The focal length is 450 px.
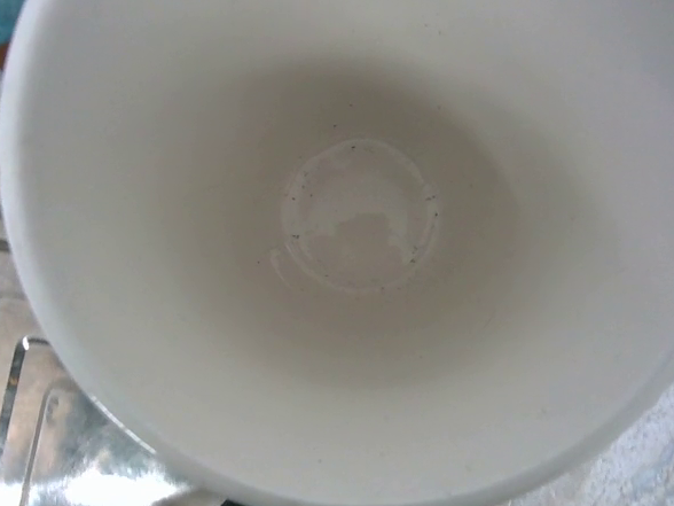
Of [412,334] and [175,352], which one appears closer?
[175,352]

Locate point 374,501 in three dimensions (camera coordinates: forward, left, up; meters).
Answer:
(0.053, -0.004, -0.030)

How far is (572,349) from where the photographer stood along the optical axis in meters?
0.064

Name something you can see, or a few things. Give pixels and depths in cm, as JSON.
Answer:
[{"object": "cup", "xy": [352, 211], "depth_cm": 14.8}]

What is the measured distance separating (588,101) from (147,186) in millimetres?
70

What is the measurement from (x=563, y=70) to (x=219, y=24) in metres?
0.053

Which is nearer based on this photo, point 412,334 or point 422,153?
point 412,334

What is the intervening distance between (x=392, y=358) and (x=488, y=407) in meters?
0.028

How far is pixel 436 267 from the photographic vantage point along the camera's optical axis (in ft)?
0.434

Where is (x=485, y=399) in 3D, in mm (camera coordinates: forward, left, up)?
(66, -22, -22)

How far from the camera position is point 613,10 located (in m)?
0.057

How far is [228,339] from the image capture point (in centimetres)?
7.6

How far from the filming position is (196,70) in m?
0.073

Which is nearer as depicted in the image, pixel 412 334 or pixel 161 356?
pixel 161 356

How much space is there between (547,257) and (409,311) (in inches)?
1.69

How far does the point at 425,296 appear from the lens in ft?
0.393

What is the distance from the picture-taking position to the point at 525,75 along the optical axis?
0.075 metres

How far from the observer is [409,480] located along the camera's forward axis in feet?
0.185
